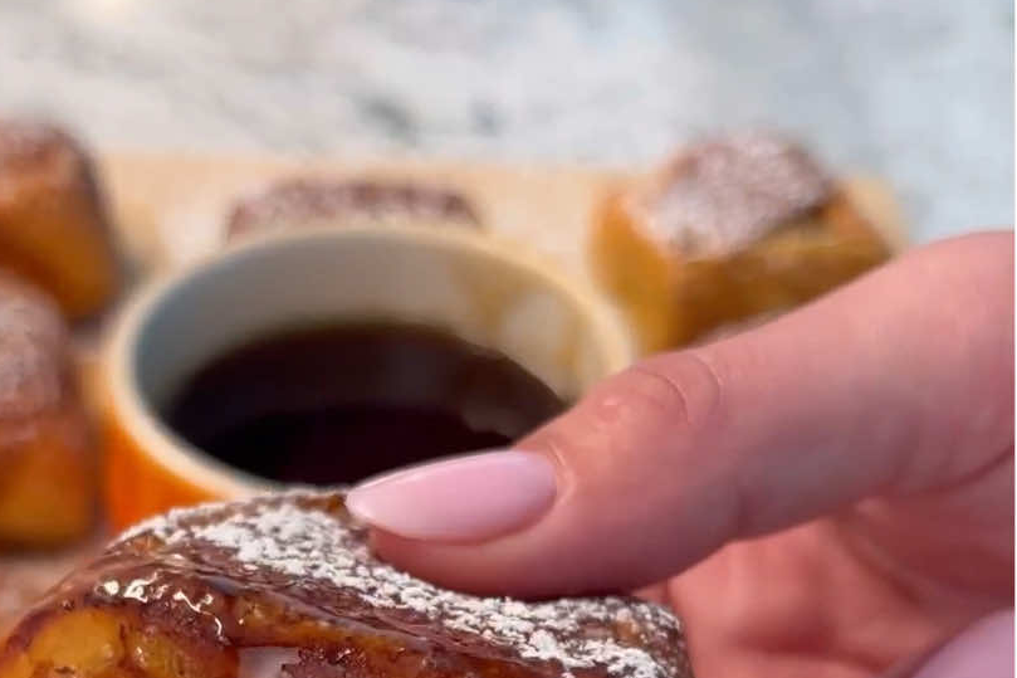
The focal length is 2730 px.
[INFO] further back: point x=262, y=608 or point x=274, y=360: Point x=274, y=360
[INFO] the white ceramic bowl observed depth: 43 centimeters
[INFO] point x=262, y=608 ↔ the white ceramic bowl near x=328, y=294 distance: 18 centimeters
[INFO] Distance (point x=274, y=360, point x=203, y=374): 1 centimeter
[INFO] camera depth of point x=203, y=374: 42 centimeters
